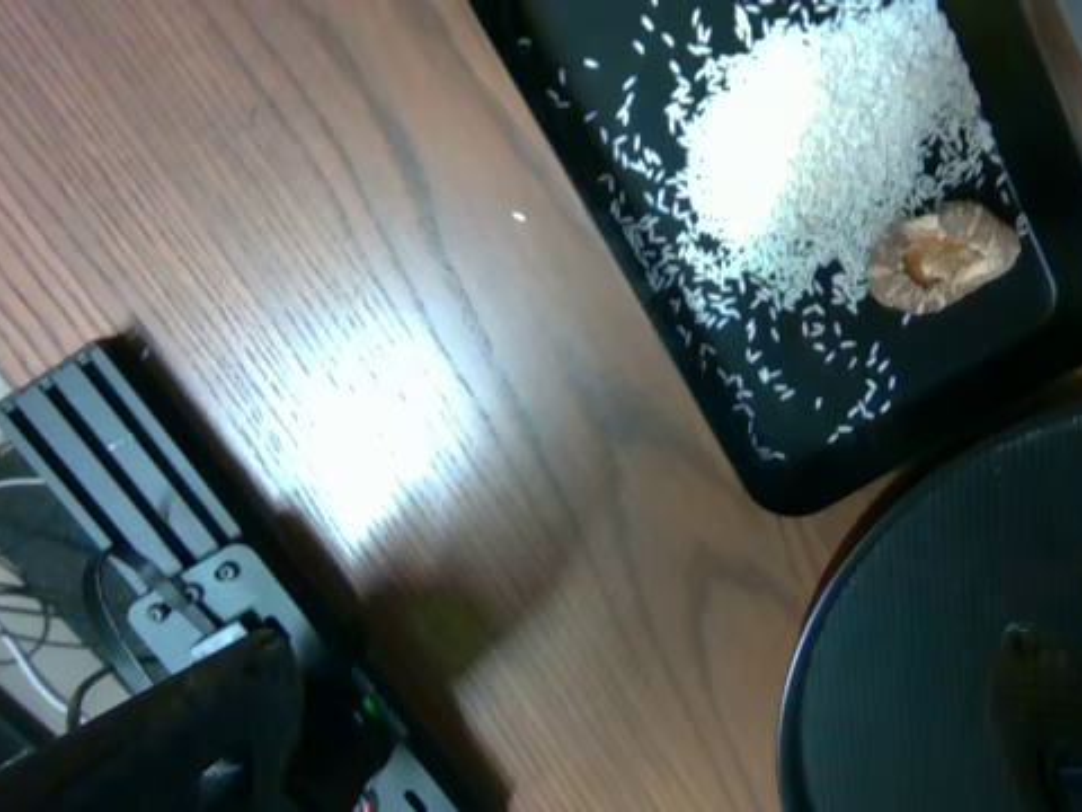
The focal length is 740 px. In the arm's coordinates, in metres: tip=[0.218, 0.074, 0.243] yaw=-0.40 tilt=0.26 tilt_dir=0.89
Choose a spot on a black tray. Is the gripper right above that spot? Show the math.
Black tray: at (972, 352)
Where the gripper would land: (602, 368)
Error right in the picture ≈ 0.177 m
Error up in the picture ≈ 0.008 m
Picture right, in the arm's axes = (cos(yaw), sin(yaw)) = (cos(-0.40), sin(-0.40)) = (0.921, -0.389)
Picture up, in the arm's axes = (-sin(yaw), cos(yaw)) = (0.389, 0.921)
Move = error right × picture right + error up × picture up = 0.177 × (0.921, -0.389) + 0.008 × (0.389, 0.921) = (0.166, -0.061) m
Target = tip + move = (0.218, 0.074) + (0.166, -0.061) = (0.384, 0.013) m
Length of the move = √(0.166² + (-0.061)²) = 0.177 m
Lined up (within 0.02 m)? 0.177 ≥ 0.02, so no
